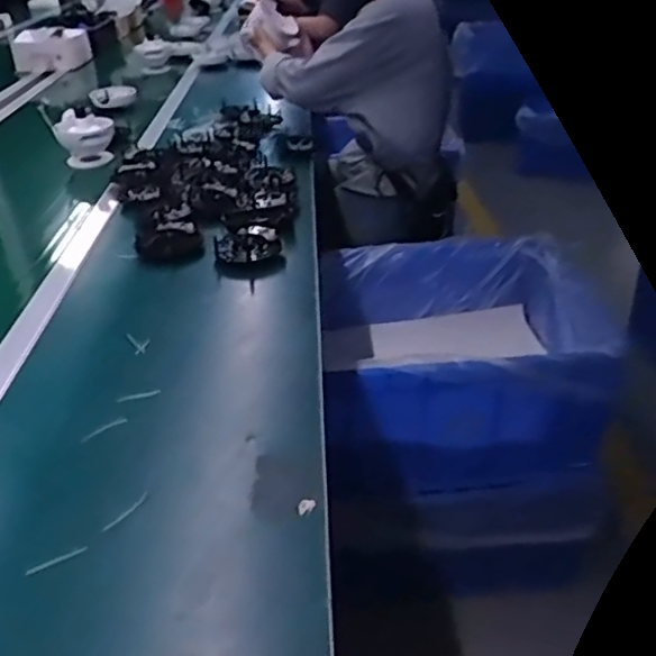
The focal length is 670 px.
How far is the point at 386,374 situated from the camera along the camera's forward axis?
1077 mm

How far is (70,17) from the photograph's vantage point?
2474 millimetres

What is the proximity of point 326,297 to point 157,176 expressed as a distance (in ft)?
1.386

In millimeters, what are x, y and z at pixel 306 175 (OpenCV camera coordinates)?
(-42, -293, 1300)

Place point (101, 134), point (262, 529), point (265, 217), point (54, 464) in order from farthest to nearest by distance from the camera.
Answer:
point (101, 134) → point (265, 217) → point (54, 464) → point (262, 529)

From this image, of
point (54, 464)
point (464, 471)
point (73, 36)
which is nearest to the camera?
point (54, 464)

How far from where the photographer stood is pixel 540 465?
3.974 feet

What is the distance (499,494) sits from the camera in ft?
4.012

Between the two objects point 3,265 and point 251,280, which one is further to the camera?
point 3,265

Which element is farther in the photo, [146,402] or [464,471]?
[464,471]

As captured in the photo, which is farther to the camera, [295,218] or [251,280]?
[295,218]

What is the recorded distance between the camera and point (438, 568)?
1.242 m

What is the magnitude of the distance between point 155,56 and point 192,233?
1547mm

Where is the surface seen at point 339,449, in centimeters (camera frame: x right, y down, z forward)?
(2.0, 20.8, 115.0)

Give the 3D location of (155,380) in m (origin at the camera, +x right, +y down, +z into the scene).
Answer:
(-0.188, 0.057, 0.737)

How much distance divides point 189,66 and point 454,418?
165.0 cm

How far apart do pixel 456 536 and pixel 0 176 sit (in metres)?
1.491

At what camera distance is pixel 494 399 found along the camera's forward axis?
1121 millimetres

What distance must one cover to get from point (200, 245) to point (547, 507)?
2.562 feet

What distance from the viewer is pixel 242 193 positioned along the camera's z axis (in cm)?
117.5

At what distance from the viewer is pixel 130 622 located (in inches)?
19.38

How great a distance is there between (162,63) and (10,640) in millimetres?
2202

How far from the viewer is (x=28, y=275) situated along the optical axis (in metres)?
1.904
